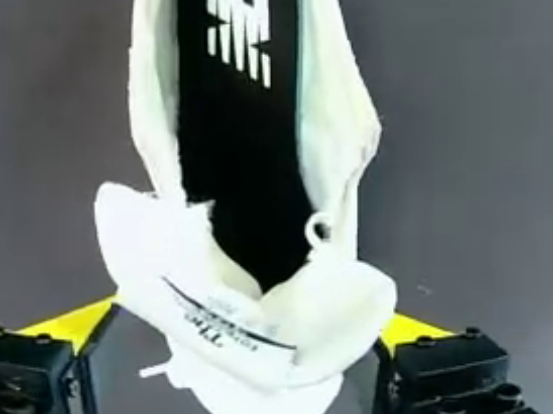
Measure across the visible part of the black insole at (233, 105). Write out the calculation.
True span ≈ 5.4 cm
Edge pixels: (181, 109), (295, 102)
Span in the image = √((295 - 181)² + (109 - 102)²) = 114 px
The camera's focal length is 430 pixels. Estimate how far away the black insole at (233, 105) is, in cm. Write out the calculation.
Depth = focal length × true span / span in the image = 430 × 5.4 / 114 = 20.4 cm
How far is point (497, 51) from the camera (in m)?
0.225
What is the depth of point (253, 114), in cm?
19.7
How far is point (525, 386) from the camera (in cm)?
23.5
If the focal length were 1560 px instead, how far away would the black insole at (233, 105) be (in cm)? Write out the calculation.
Depth = focal length × true span / span in the image = 1560 × 5.4 / 114 = 73.9 cm
